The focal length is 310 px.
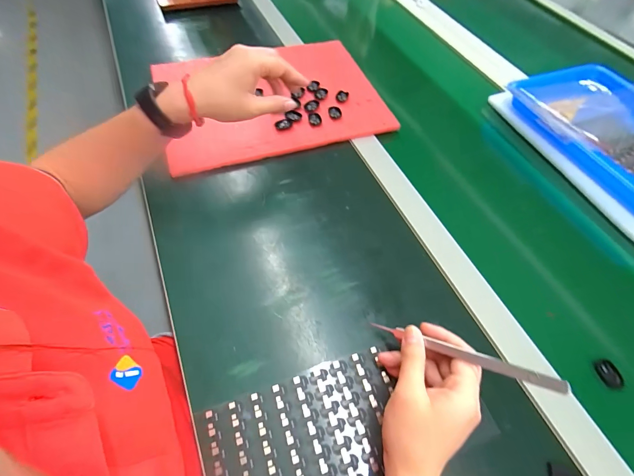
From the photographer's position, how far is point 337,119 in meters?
0.49

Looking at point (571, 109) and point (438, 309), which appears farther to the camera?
point (571, 109)

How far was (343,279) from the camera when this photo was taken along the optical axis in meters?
0.36

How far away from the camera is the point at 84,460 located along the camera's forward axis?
16.2cm

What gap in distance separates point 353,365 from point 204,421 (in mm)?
145

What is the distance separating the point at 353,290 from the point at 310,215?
0.12 metres

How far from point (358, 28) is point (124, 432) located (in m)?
1.15

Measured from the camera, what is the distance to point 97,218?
38.4 cm

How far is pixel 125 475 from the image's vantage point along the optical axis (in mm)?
204

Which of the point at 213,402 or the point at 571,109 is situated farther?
the point at 571,109

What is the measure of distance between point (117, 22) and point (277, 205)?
756 millimetres

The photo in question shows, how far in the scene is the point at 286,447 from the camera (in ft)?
0.90

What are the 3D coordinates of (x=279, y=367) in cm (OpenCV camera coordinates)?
(-3.7, 12.6, 30.8)

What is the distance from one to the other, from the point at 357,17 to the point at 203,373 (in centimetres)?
106.9

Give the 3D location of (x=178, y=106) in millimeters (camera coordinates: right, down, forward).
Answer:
(-141, -134, 319)

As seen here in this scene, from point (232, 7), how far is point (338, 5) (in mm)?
543

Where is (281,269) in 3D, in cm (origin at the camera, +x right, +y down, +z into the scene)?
(-4.1, 3.7, 36.5)

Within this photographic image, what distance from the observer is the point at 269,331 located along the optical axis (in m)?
0.33

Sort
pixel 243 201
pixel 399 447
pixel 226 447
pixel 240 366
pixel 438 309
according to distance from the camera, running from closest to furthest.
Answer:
pixel 399 447 < pixel 226 447 < pixel 240 366 < pixel 438 309 < pixel 243 201

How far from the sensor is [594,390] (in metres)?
0.85

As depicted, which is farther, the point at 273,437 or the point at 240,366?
the point at 240,366

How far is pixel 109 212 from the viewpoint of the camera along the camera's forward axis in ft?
1.29

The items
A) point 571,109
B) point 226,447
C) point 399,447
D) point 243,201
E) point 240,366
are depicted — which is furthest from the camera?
point 571,109
